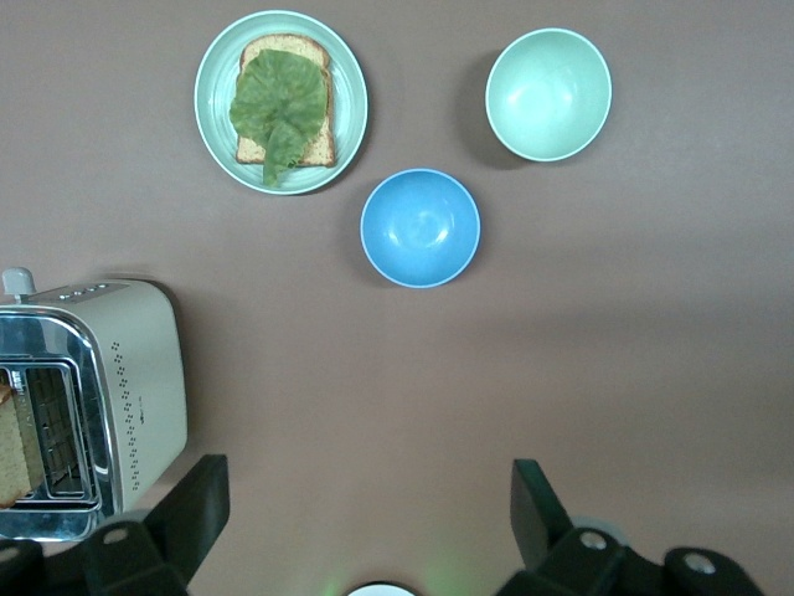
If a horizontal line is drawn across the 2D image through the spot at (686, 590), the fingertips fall above it.
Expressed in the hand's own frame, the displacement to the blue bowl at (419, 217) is 3.2 centimetres to the right, 12.8 centimetres up and 42.8 centimetres forward.
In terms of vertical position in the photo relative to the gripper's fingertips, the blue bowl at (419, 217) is further up.
